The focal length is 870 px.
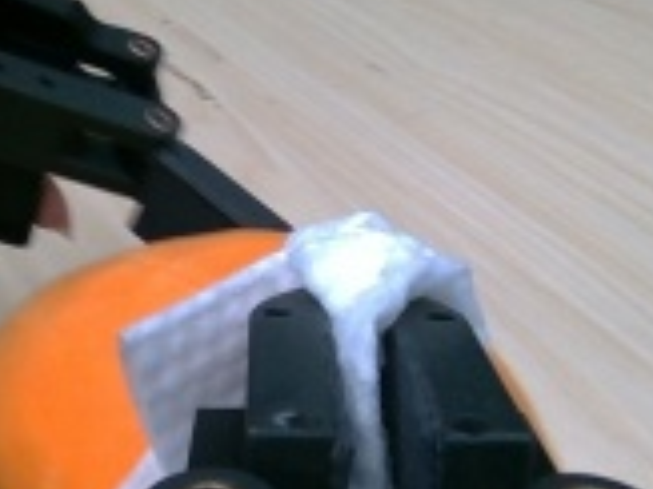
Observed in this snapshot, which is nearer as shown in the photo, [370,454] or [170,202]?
[370,454]

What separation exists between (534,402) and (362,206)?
11.3 centimetres

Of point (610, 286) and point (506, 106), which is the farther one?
point (506, 106)

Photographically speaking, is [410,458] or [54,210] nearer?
[410,458]

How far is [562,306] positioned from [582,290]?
12mm

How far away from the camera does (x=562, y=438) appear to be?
0.27 metres

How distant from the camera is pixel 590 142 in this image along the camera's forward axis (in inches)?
15.36

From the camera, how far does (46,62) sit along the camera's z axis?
0.599 ft

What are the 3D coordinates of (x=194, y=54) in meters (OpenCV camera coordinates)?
(-0.068, -0.097, 0.447)

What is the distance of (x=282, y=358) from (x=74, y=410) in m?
0.04

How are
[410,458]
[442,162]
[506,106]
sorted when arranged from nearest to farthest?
[410,458] → [442,162] → [506,106]

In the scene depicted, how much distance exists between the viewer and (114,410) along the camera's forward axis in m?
0.11

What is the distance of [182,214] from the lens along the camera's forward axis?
0.17 m

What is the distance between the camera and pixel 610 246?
0.34 metres

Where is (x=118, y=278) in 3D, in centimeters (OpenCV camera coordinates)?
(-3.2, 0.5, 13.0)

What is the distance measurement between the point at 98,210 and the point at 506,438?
0.981 feet

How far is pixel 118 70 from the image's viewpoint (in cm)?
18.7

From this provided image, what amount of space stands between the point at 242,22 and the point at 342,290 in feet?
1.32

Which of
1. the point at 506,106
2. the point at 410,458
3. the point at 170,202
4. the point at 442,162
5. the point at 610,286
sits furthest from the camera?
the point at 506,106

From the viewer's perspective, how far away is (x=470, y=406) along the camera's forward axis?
7.6 cm

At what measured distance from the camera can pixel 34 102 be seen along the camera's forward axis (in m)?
0.17

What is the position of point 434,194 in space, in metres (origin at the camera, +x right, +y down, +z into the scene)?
(0.043, -0.020, 0.359)
